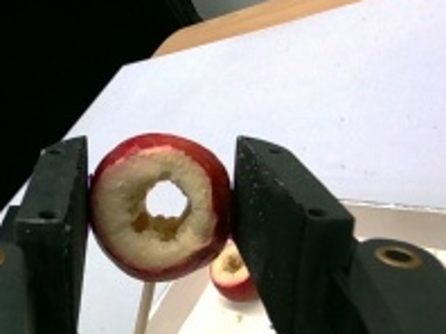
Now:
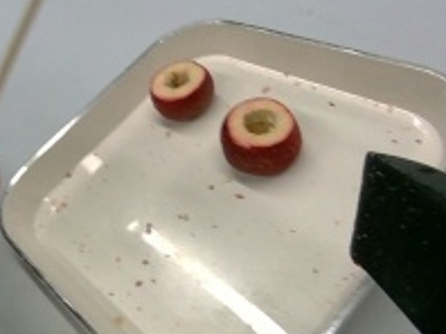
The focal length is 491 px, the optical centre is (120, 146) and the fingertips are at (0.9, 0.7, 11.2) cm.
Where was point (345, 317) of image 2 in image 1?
out of view
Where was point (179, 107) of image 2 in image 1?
[242, 289]
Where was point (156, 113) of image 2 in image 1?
[223, 299]
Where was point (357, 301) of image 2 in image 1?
out of view
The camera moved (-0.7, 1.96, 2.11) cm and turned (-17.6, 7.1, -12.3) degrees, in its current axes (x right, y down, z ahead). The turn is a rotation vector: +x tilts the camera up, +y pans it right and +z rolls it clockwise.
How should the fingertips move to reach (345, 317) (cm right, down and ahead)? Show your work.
In image 1: out of view, so can't triangulate
Estimated depth ≈ 13.5 cm
Right of the camera = (x - centre x) · depth / focal length = (345 - 120) · 13.5 / 491 = 6.2 cm
Down from the camera = (y - centre y) · depth / focal length = (317 - 146) · 13.5 / 491 = 4.7 cm
From the fingertips = (right, down, depth) - fingertips = (6.2, 4.7, 13.5) - (0.9, 0.7, 11.2) = (5.3, 4.0, 2.3) cm
If I closed now, would that point be between the fingertips? no
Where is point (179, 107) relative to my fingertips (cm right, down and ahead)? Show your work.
In image 1: (242, 289)
Lens distortion: small
With the camera's turn undone = (242, 289) rotated by (17.6, -7.1, 12.3) degrees = (160, 149)
Parallax in y = 149 - 107 = 42 px
Pixels from centre = 149 - 146 = 3 px
Depth = (focal length · move down - pixels from centre · move ahead) / parallax = (491 · 1.96 - 3 · 2.11) / 42 = (962.36 - 6.33) / 42 = 956.03 / 42 = 22.8 cm
Right of the camera = (x - centre x) · depth / focal length = (179 - 120) · 22.8 / 491 = 2.7 cm
Down from the camera = (y - centre y) · depth / focal length = (107 - 146) · 22.8 / 491 = -1.8 cm
From the fingertips = (right, down, depth) - fingertips = (2.7, -1.8, 22.8) - (0.9, 0.7, 11.2) = (1.8, -2.5, 11.6) cm
If I closed now, would that point be between the fingertips? no
